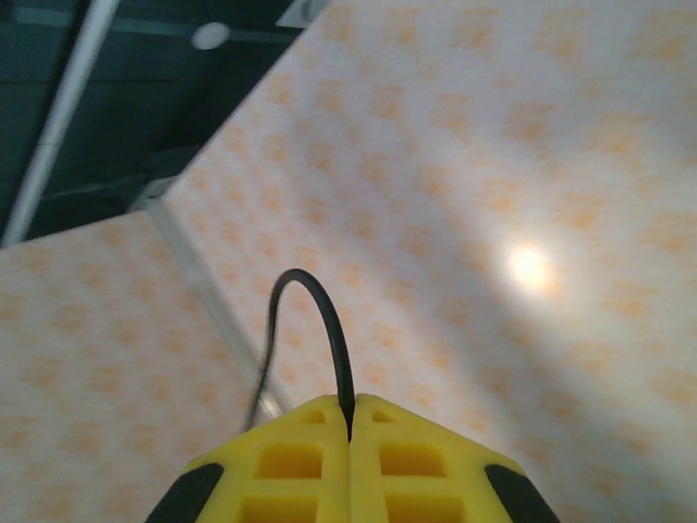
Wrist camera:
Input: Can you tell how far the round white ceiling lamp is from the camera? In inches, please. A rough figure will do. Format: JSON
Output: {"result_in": 100}
